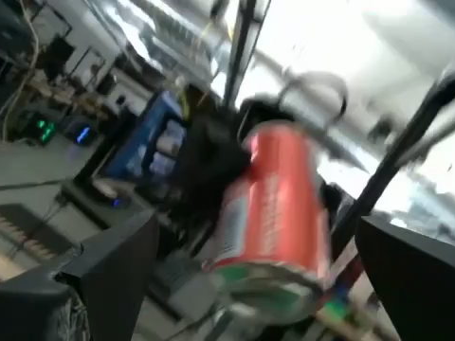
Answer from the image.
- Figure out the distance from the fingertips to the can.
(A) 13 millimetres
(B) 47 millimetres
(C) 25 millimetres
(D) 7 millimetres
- B
